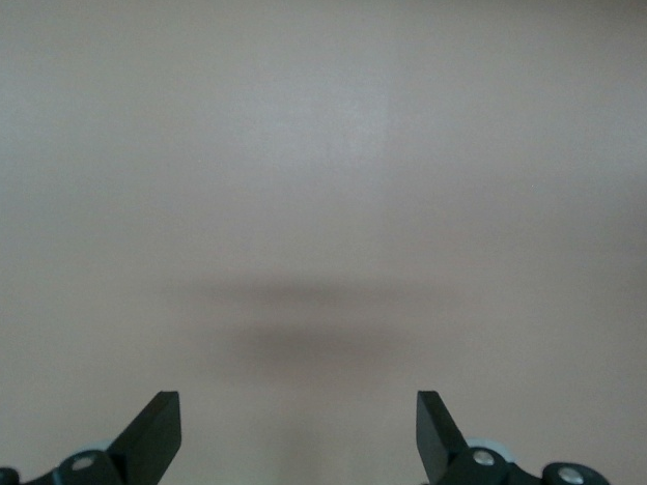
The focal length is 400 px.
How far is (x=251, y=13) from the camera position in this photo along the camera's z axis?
1.843 ft

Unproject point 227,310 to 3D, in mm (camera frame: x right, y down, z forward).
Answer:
(-148, 105, 619)

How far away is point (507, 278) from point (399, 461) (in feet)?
1.132

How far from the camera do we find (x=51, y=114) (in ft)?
1.912

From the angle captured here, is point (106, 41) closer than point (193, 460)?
Yes

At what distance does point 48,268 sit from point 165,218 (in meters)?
0.202

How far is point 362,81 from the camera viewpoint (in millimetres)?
572

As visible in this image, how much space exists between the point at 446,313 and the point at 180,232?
0.422 metres

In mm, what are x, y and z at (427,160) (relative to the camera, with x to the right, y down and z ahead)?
(152, -120, 586)

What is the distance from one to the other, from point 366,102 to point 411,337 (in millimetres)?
359

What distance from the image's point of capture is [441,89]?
572mm

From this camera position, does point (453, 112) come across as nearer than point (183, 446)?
Yes

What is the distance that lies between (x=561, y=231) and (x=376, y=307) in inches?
11.78

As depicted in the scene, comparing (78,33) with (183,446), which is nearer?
(78,33)

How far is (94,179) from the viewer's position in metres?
0.595

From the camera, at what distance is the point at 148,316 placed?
622 millimetres

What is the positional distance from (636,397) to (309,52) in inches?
28.90

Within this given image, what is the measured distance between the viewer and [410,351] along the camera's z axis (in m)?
0.625

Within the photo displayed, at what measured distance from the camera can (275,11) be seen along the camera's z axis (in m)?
0.561

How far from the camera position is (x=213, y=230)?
1.978 ft

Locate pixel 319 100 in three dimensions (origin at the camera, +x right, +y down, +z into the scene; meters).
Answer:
(-0.005, -0.204, 0.576)
